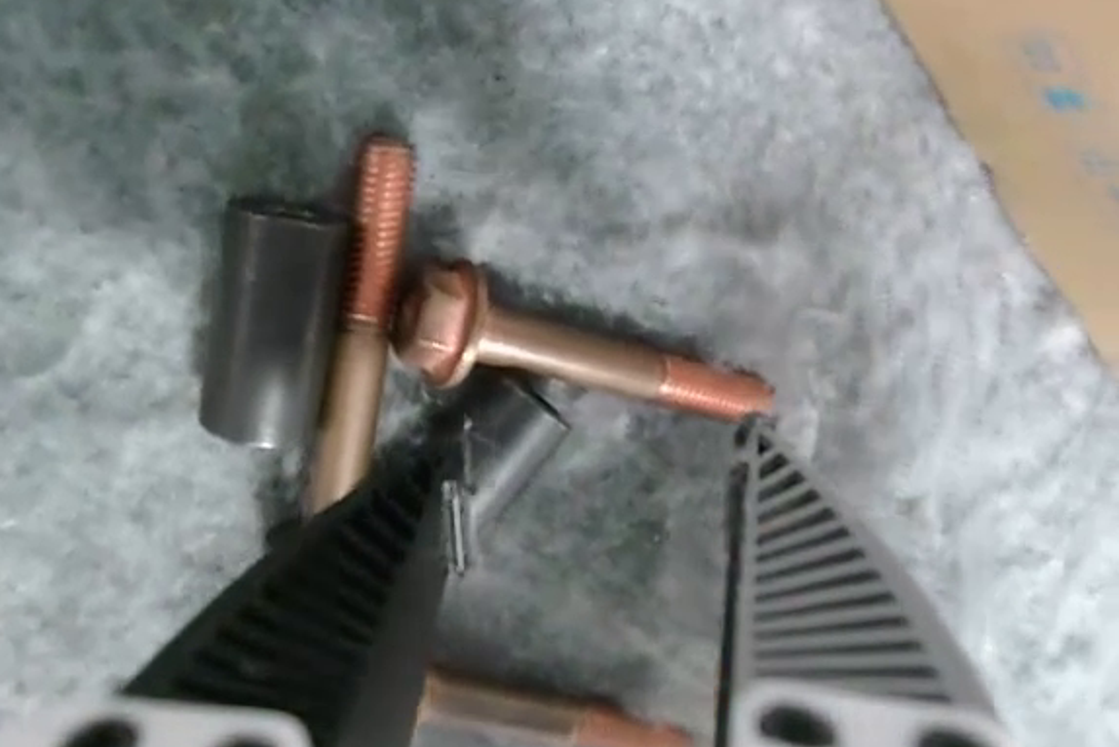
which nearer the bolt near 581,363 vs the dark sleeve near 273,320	dark sleeve
